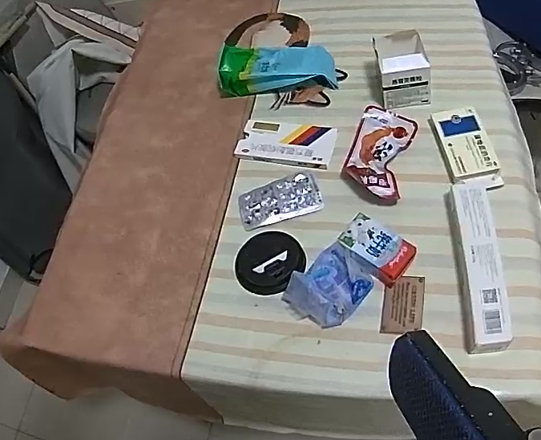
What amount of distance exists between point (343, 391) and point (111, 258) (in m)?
0.387

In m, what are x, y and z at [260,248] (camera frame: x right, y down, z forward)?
(-0.013, 0.038, 0.659)

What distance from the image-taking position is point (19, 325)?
670 millimetres

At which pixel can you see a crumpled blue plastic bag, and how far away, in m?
(331, 286), 0.586 m

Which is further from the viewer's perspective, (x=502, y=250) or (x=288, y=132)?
(x=288, y=132)

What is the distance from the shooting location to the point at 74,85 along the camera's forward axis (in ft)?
4.394

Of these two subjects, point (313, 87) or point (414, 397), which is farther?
point (313, 87)

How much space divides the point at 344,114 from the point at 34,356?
611mm

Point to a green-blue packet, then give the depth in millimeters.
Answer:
(271, 69), 806 millimeters

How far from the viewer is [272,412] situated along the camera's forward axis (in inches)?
25.53

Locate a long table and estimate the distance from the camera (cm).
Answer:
(355, 370), 55.3 cm

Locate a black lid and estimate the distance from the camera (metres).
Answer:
[271, 263], 0.643 metres

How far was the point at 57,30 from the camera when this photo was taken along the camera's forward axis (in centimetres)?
138.3

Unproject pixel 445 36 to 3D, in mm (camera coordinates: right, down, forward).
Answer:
(334, -327, 829)

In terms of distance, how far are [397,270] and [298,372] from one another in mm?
166

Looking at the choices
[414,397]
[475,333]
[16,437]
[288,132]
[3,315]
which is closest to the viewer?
[414,397]

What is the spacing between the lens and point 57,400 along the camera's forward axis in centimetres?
134.2

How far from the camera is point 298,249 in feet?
2.129

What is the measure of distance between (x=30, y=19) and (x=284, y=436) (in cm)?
145.0

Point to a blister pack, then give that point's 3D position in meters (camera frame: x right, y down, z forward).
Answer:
(279, 201), at (0.013, -0.025, 0.702)

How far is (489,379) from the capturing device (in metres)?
0.512

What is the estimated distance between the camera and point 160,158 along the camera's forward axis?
798 millimetres

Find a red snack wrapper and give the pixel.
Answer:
(379,149)
